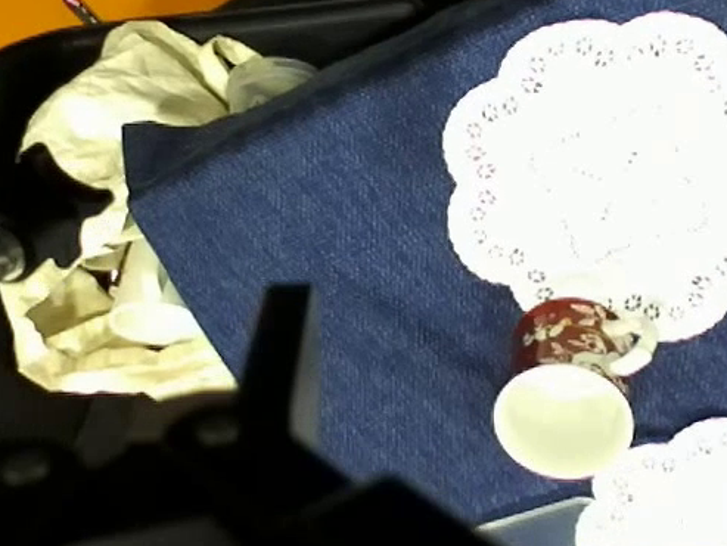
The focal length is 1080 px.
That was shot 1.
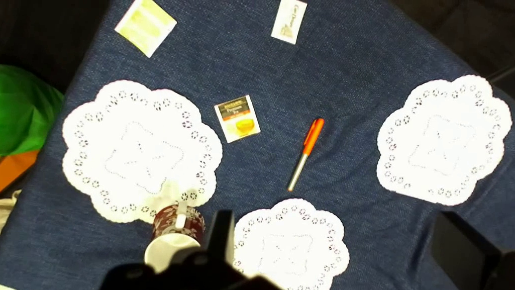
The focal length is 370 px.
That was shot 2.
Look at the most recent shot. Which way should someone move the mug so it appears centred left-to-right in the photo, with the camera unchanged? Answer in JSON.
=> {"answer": "right"}
